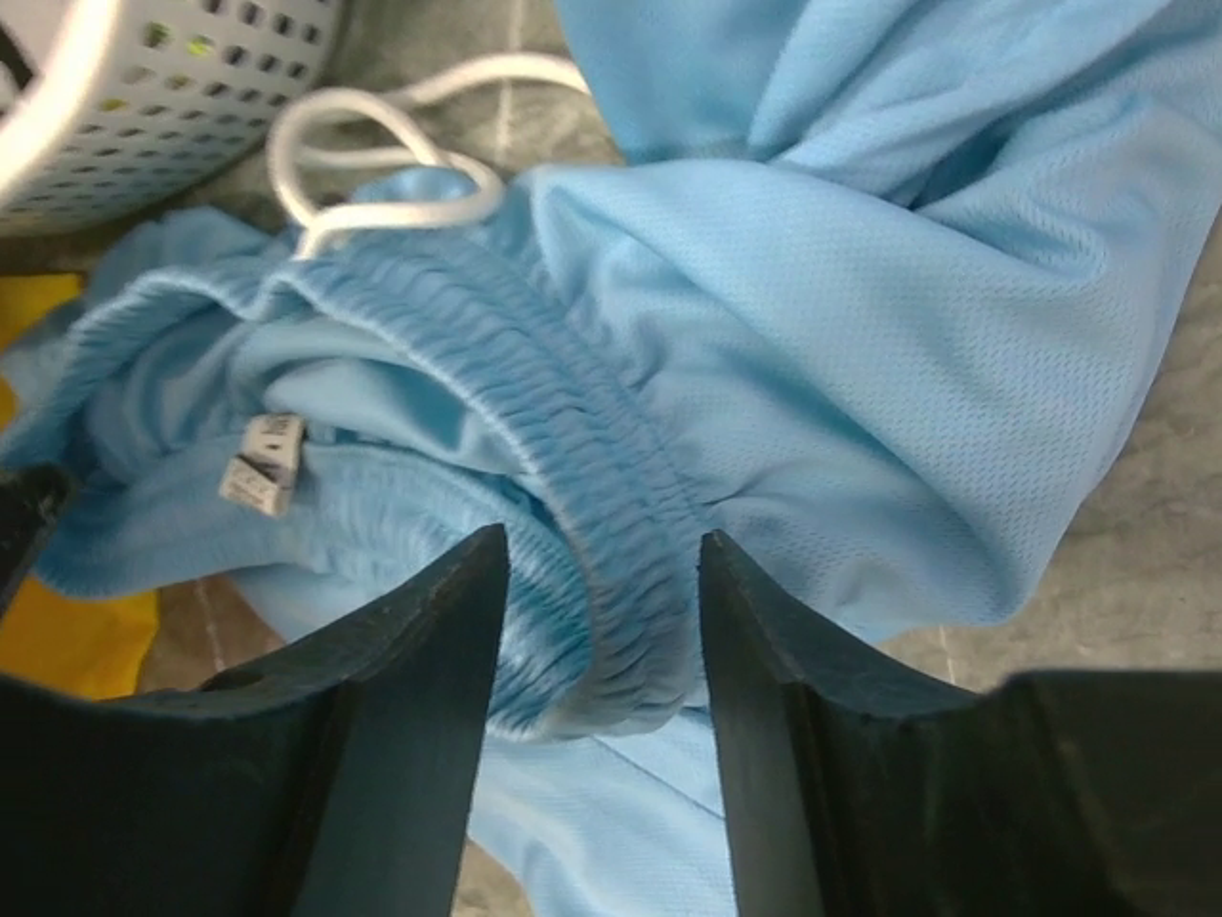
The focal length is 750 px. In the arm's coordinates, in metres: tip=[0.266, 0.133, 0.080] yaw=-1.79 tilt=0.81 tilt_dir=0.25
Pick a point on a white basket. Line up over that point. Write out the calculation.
White basket: at (155, 90)
Spot straight below the gripper: (600, 547)
Offset right in the image ≈ -0.121 m
Offset up in the image ≈ 0.101 m
Image right, in the arm's axes = (cos(yaw), sin(yaw)) = (cos(-1.79), sin(-1.79)) = (-0.217, -0.976)
Image up, in the arm's axes = (-sin(yaw), cos(yaw)) = (0.976, -0.217)
Move = offset right × image right + offset up × image up = -0.121 × (-0.217, -0.976) + 0.101 × (0.976, -0.217) = (0.125, 0.096) m
Goal = tip + move = (0.266, 0.133) + (0.125, 0.096) = (0.391, 0.229) m
Distance to move = √(0.125² + 0.096²) = 0.158 m
Lined up before the move (within 0.02 m)? 0.158 ≥ 0.02, so no
